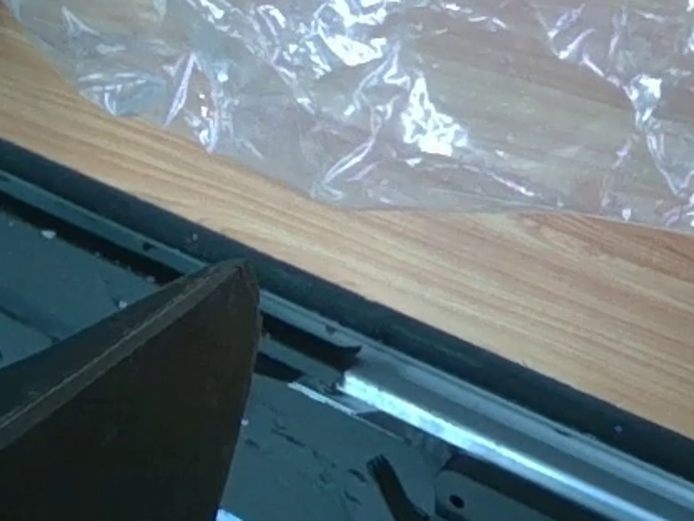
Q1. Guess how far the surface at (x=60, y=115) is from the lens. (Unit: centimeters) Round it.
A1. Maybe 45 cm.

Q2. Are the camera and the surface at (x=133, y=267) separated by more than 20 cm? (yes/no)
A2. Yes

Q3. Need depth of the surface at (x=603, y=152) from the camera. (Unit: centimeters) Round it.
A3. I'd estimate 29 cm.

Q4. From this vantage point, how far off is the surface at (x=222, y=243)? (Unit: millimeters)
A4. It's 431 mm away.

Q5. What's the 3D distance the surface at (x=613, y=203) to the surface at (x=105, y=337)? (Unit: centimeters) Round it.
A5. Approximately 20 cm.

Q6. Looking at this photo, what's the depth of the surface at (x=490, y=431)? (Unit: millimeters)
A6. Close to 383 mm.

